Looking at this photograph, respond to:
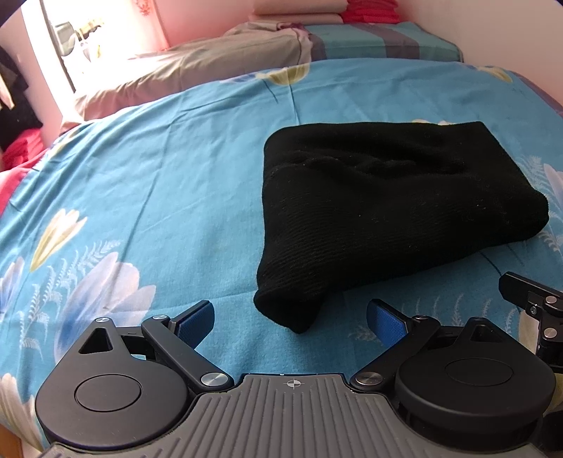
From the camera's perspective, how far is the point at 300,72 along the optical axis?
1.443ft

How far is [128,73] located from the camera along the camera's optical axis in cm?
79.4

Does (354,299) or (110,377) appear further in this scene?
(354,299)

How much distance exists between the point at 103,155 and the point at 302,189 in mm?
425

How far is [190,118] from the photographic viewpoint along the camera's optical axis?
40.1cm

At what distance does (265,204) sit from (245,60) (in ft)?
2.75

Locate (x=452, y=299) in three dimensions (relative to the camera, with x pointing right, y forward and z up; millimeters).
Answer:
(114, 158, -43)

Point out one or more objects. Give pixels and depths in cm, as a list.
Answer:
- black pants [380, 197]: 17.0 cm
- blue flowered bed sheet [158, 176]: 32.8 cm

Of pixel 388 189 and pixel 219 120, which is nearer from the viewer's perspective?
pixel 388 189

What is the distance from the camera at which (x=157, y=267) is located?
0.726ft

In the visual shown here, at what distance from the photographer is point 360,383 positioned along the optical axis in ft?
0.20

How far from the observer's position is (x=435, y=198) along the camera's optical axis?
0.15 metres

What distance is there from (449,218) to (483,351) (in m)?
0.10

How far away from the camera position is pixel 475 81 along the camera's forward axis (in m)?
0.39

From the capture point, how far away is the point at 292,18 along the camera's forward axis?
906 mm

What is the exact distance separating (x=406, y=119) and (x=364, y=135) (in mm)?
174

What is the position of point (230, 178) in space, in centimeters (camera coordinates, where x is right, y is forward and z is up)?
(-6.9, 29.2, 6.9)

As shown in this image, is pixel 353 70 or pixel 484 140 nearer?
pixel 484 140
